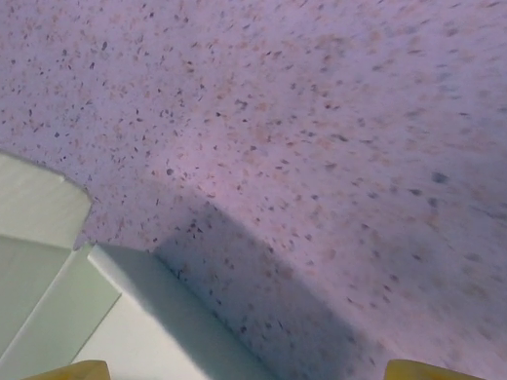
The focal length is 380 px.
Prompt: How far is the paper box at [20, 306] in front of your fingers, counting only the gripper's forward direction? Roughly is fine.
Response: 4cm in the pointing direction.

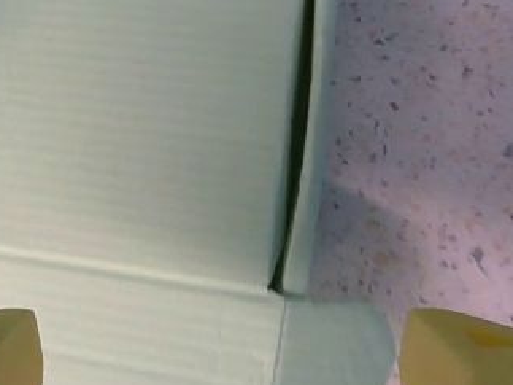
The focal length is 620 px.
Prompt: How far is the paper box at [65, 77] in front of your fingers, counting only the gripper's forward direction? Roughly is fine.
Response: 8cm in the pointing direction.

